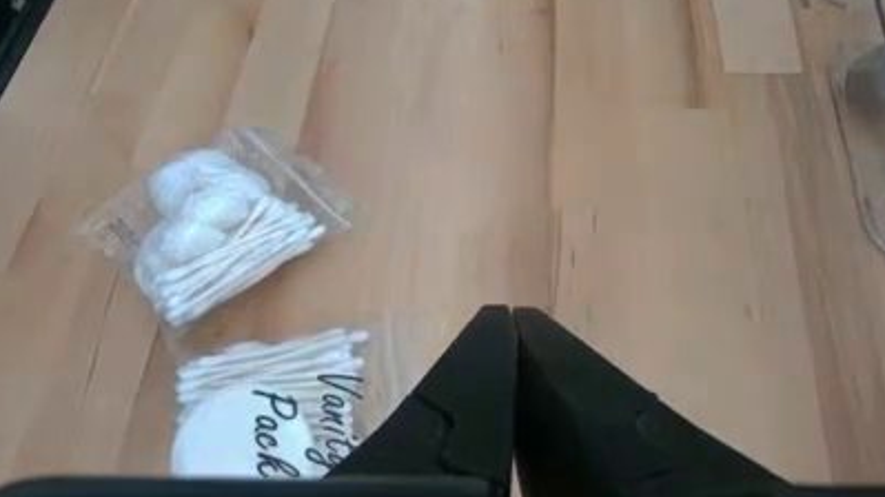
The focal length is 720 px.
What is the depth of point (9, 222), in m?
0.38
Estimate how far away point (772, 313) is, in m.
0.32
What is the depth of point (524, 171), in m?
0.37
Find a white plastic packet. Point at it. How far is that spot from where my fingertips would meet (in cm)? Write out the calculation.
Where the fingertips would meet: at (524, 333), depth ~ 10.9 cm
White plastic packet: at (240, 205), depth ~ 34.4 cm
Forward = object depth - fingertip depth = 34.4 - 10.9 = 23.5 cm
Right of the fingertips ~ -11.3 cm
Down from the fingertips ~ -2.1 cm
Distance = sqrt(forward**2 + right**2 + down**2) = sqrt(23.5**2 + (-11.3)**2 + (-2.1)**2) = 26.2 cm
